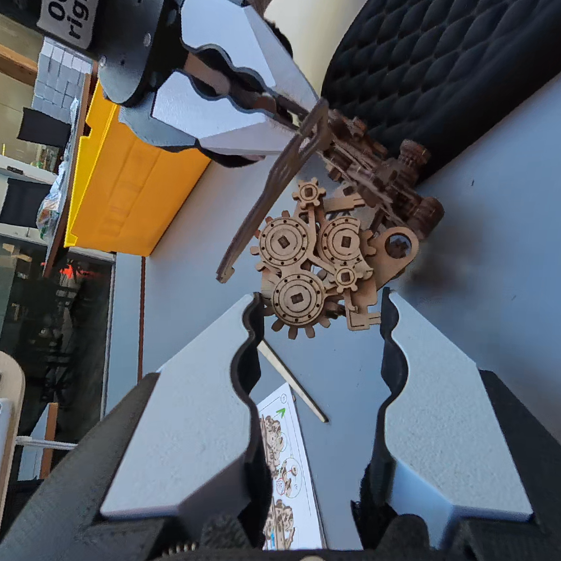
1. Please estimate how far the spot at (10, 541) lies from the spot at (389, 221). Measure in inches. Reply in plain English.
The distance from the spot at (10, 541) to the spot at (389, 221) is 5.4 in.
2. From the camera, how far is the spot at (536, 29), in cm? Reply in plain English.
The spot at (536, 29) is at a depth of 13.8 cm.
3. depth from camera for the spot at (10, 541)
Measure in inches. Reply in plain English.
Along the camera's viewing axis, the spot at (10, 541) is 2.3 in out.
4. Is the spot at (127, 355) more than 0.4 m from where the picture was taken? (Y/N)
Y
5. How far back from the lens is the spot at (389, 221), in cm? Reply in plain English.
Looking through the camera, the spot at (389, 221) is about 14.3 cm away.
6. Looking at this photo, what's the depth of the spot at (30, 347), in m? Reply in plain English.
From where the picture was taken, the spot at (30, 347) is about 4.076 m away.
